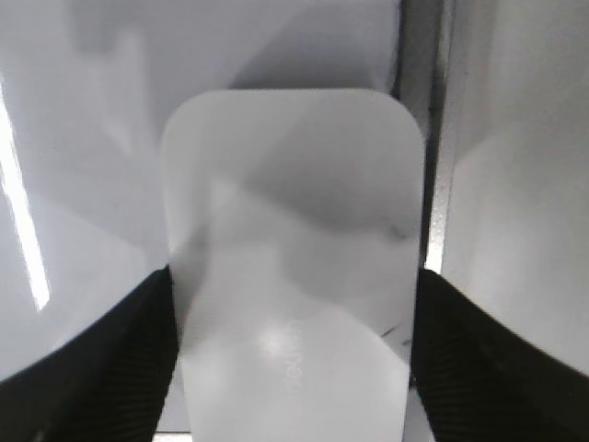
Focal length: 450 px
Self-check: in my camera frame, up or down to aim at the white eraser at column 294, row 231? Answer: Up.
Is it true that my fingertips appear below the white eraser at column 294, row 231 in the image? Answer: Yes.
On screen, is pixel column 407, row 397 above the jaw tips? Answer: No.
